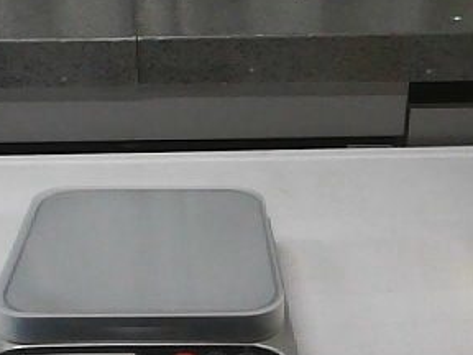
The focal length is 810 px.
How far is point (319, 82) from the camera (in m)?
0.649
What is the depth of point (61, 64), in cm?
62.8
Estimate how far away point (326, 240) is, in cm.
51.7
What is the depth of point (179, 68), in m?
0.635
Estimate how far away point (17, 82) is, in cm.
63.5
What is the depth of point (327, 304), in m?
0.448
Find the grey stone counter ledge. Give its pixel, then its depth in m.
(275, 12), 1.291 m
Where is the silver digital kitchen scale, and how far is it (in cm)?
(137, 327), 38.6 cm
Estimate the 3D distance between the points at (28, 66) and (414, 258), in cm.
32.7
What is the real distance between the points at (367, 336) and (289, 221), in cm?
14.2
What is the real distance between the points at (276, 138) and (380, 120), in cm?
8.6
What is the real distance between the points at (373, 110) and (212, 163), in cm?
14.1
